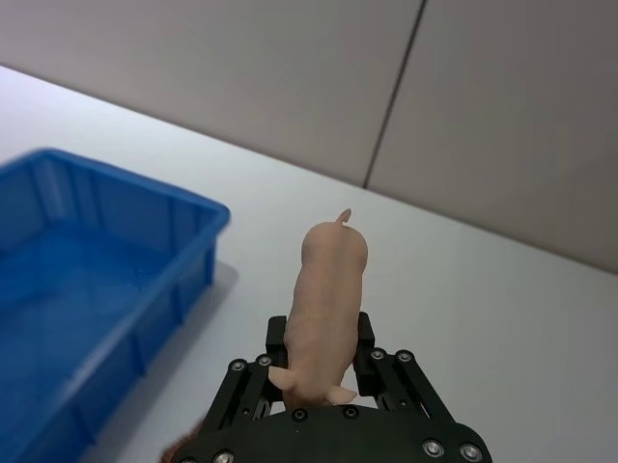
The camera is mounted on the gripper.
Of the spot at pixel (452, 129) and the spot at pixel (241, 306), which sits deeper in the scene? The spot at pixel (452, 129).
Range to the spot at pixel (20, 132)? Approx. 0.470 m.
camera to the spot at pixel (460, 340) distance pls Approx. 0.340 m.
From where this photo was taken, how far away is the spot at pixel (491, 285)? Approx. 0.412 m.
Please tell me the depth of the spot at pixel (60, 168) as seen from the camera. Approx. 0.322 m.
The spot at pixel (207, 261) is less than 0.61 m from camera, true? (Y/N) Y.
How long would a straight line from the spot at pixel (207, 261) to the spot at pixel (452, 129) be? Approx. 0.329 m.
